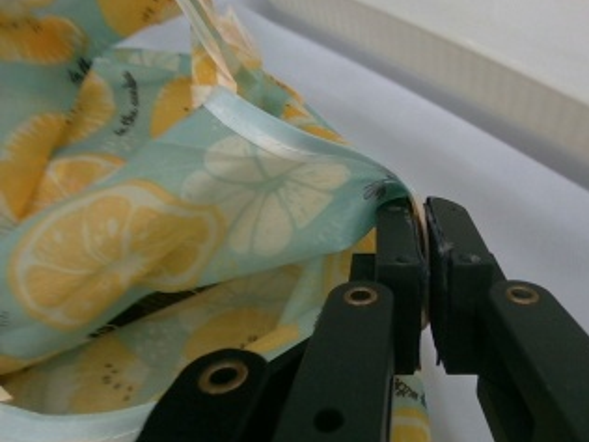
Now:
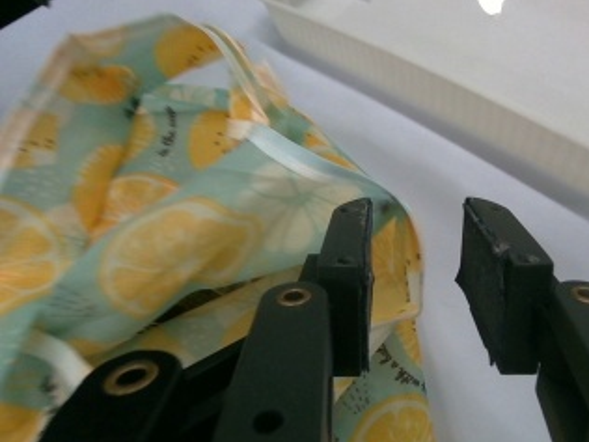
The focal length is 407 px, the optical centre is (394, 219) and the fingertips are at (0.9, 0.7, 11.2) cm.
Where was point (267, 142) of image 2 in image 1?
[226, 109]
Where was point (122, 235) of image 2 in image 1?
[41, 225]
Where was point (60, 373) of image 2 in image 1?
out of view
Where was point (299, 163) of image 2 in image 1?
[266, 135]
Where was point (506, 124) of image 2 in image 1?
[520, 93]
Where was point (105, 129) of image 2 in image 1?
[43, 94]
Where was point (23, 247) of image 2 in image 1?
out of view
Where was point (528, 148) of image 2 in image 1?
[546, 121]
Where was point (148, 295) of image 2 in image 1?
[77, 302]
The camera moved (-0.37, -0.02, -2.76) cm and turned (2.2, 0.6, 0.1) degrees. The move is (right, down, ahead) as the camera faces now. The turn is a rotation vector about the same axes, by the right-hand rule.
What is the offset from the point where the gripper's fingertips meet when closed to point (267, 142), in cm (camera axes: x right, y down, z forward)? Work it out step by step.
Same point in image 1: (226, 109)
Lens distortion: small
With the camera's turn undone = (226, 109) rotated by (-2.2, -0.6, -0.1) degrees = (222, 125)
Parallax in x = 222 - 267 = -45 px
Pixels from centre = 222 - 394 = -172 px
Depth = (focal length * move right - pixels from centre * move ahead) / parallax = (407 * (-0.37) - (-172) * (-2.76)) / (-45) = (-150.59 - 474.72) / (-45) = -625.31 / (-45) = 13.9 cm
Right of the camera = (x - centre x) * depth / focal length = (267 - 394) * 13.9 / 407 = -4.3 cm
Down from the camera = (y - centre y) * depth / focal length = (142 - 219) * 13.9 / 407 = -2.6 cm
Offset = (right, down, depth) - fingertips = (-4.3, -2.6, 13.9) - (0.9, 0.7, 11.2) = (-5.2, -3.3, 2.7) cm
Between the fingers? no
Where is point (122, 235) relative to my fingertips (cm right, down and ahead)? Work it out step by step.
Same point in image 1: (41, 225)
Lens distortion: small
With the camera's turn undone = (41, 225) rotated by (-2.2, -0.6, -0.1) degrees = (33, 241)
Parallax in x = 33 - 122 = -89 px
Pixels from centre = 33 - 394 = -361 px
Depth = (focal length * move right - pixels from centre * move ahead) / parallax = (407 * (-0.37) - (-361) * (-2.76)) / (-89) = (-150.59 - 996.36) / (-89) = -1146.95 / (-89) = 12.9 cm
Right of the camera = (x - centre x) * depth / focal length = (122 - 394) * 12.9 / 407 = -8.6 cm
Down from the camera = (y - centre y) * depth / focal length = (235 - 219) * 12.9 / 407 = 0.5 cm
Offset = (right, down, depth) - fingertips = (-8.6, 0.5, 12.9) - (0.9, 0.7, 11.2) = (-9.5, -0.2, 1.7) cm
Between the fingers? no
